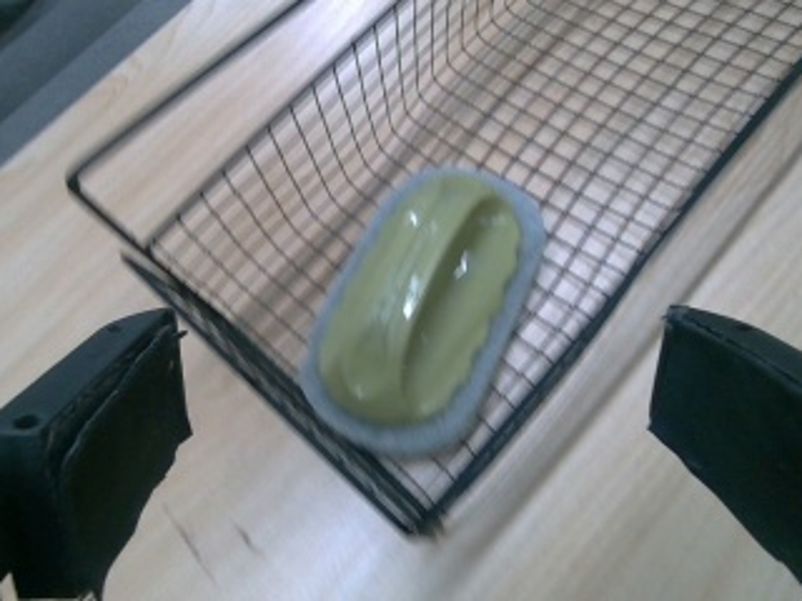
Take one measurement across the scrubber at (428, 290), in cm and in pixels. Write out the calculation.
True size ≈ 12.7 cm
Opposite edges: (363, 447), (477, 174)
Size in pixels = √((477 − 363)² + (447 − 174)²) = 296 px
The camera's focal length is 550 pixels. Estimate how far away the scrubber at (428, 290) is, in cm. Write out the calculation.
Depth = focal length × true size / size in pixels = 550 × 12.7 / 296 = 23.6 cm
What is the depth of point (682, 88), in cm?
27.7
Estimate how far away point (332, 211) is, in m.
0.294
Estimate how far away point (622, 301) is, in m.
0.242
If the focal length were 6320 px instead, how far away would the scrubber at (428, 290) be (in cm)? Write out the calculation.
Depth = focal length × true size / size in pixels = 6320 × 12.7 / 296 = 271.2 cm
